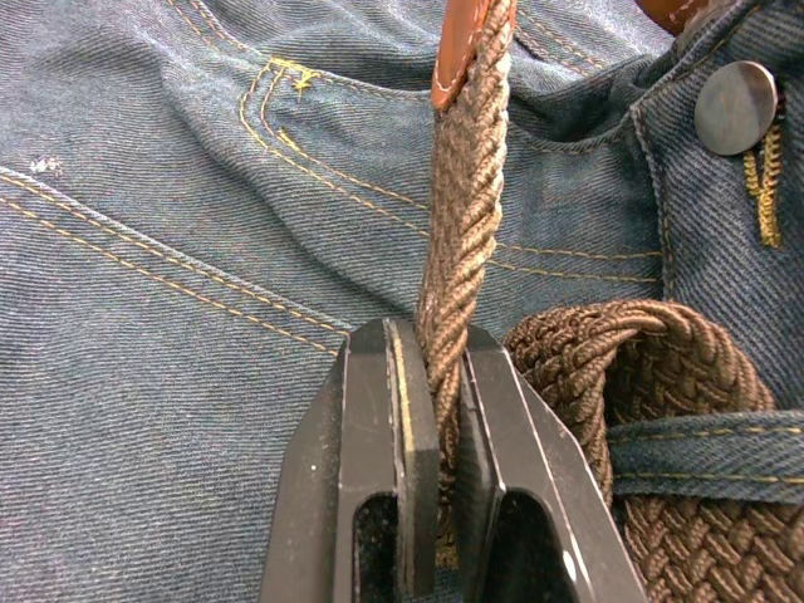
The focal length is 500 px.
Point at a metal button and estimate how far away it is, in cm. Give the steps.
Pixel: (735, 107)
Endpoints: (701, 90), (770, 125)
Size in pixels = √((770 - 701)² + (125 - 90)²) = 77 px
Actual size ≈ 1.5 cm
Distance = focal length · actual size / size in pixels = 500 · 1.5 / 77 = 9.7 cm
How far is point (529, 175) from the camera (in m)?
0.12
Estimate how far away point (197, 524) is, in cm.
8.6
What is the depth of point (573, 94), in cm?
12.4
